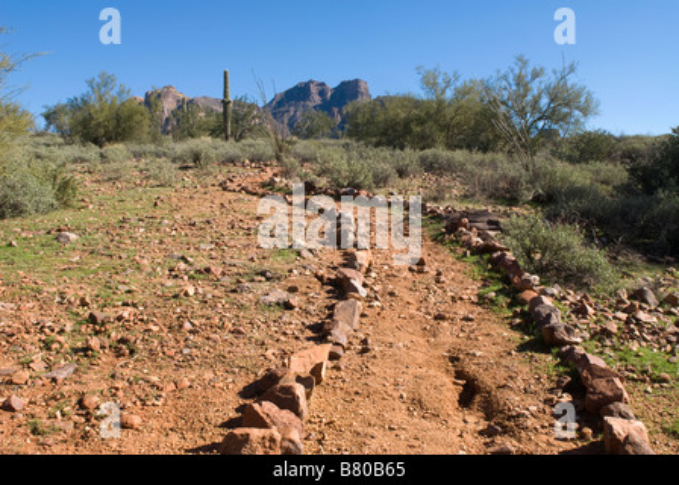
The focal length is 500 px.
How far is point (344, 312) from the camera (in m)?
4.234
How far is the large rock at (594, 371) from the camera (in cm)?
316.9
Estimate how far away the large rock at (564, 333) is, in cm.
375.8
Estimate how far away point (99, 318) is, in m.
3.836
